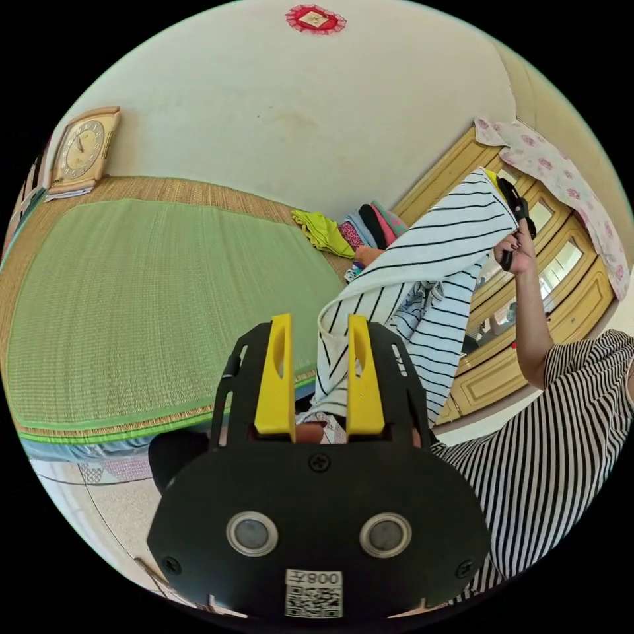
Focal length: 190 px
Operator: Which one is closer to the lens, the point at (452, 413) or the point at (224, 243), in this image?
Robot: The point at (224, 243)
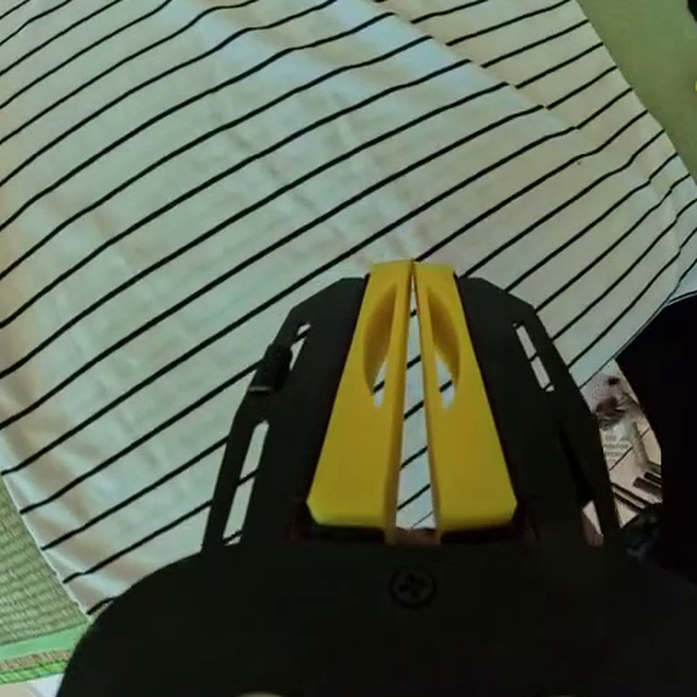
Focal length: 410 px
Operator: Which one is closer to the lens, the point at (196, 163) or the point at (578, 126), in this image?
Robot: The point at (196, 163)
